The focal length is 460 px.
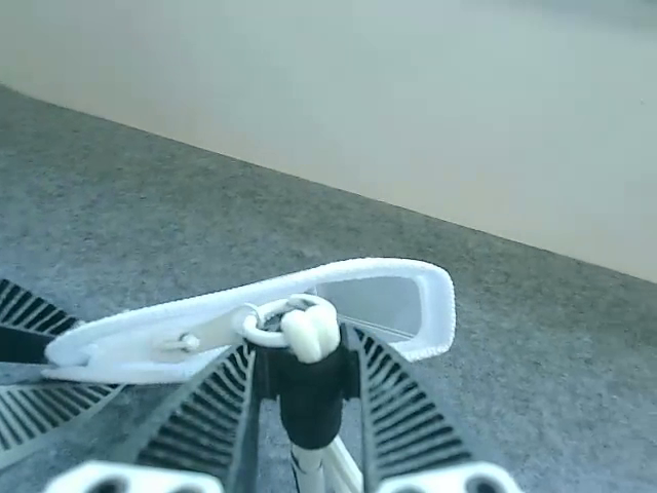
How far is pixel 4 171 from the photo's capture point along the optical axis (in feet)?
1.488

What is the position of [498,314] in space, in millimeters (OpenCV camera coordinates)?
(133, 58, 393)

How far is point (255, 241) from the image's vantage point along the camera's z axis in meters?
0.422

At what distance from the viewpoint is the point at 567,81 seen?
39.2 centimetres

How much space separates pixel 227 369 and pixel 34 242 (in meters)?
0.352

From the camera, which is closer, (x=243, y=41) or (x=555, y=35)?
(x=555, y=35)

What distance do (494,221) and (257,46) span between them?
0.293 metres

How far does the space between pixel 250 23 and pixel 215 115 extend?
4.17 inches

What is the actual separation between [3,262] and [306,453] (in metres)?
0.337

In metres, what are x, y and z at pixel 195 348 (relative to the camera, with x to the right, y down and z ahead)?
(-0.047, 0.033, 0.148)

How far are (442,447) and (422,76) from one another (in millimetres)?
391

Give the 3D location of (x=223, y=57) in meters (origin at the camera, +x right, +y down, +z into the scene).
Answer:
(-0.116, -0.187, 0.457)

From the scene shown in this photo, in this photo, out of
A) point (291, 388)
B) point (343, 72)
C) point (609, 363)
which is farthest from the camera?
point (343, 72)

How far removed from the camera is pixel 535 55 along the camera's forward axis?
1.271 feet

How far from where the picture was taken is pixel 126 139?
0.545 meters

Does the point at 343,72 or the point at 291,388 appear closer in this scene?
the point at 291,388

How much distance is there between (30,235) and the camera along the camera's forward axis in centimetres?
38.2

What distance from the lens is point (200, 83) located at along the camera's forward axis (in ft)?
1.575

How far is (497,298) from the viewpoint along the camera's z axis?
41.1 centimetres

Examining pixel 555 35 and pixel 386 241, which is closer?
pixel 555 35

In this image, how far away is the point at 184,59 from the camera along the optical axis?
47.0cm

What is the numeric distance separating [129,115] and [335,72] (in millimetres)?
251

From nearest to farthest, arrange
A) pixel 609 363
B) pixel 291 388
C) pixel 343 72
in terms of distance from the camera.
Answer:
1. pixel 291 388
2. pixel 609 363
3. pixel 343 72
